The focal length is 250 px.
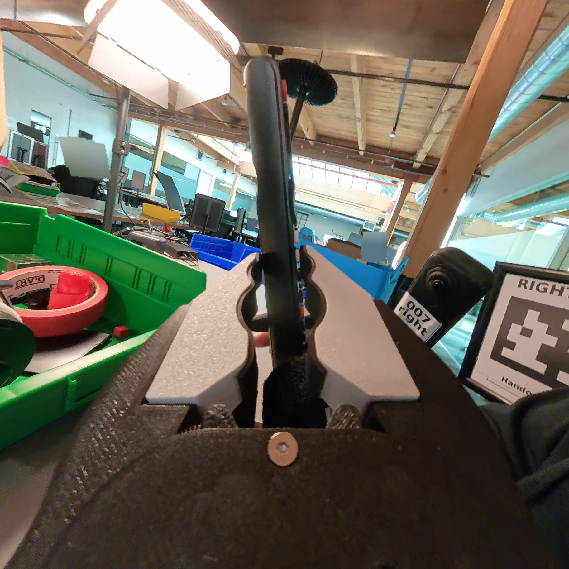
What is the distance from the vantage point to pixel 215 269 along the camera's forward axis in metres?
0.728

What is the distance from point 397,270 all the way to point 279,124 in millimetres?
878

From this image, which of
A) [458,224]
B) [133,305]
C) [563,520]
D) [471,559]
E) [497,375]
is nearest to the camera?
[471,559]

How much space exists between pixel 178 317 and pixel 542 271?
701 mm

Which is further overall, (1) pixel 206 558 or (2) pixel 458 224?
(2) pixel 458 224

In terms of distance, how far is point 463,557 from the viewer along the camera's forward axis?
39mm

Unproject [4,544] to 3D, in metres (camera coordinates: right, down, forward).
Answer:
(-0.131, 0.121, 0.119)

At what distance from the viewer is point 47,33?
4.153 meters

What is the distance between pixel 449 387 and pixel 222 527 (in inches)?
2.34

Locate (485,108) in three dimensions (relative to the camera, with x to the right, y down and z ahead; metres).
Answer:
(1.133, -0.997, 1.405)

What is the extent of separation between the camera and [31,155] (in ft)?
9.098

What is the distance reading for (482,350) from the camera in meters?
0.601

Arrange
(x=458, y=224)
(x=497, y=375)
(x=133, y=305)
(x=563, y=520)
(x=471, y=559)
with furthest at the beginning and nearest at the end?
(x=458, y=224), (x=497, y=375), (x=133, y=305), (x=563, y=520), (x=471, y=559)

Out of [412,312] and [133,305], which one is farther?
[133,305]

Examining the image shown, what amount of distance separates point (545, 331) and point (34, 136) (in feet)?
17.411

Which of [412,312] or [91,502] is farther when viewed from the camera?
[412,312]

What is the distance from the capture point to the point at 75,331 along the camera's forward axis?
0.263 metres

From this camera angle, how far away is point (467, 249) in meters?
4.360

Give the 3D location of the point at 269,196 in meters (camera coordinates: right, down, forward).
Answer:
(-0.008, -0.044, 0.124)

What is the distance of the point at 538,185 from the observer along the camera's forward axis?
2.917 metres

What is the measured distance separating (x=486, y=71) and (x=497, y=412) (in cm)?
190.6

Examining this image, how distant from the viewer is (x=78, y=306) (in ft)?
0.843

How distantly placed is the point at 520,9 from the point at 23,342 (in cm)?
236.8
